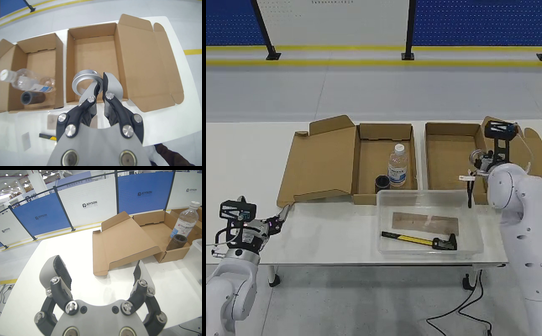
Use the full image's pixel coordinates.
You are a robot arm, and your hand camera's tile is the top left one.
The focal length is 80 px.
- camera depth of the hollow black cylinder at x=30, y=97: 0.263 metres
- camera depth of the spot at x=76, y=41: 0.375 metres
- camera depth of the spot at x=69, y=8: 1.483 metres
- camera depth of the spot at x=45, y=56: 0.373 metres
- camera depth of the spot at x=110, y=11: 1.397 metres
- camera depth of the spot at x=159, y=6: 1.338 metres
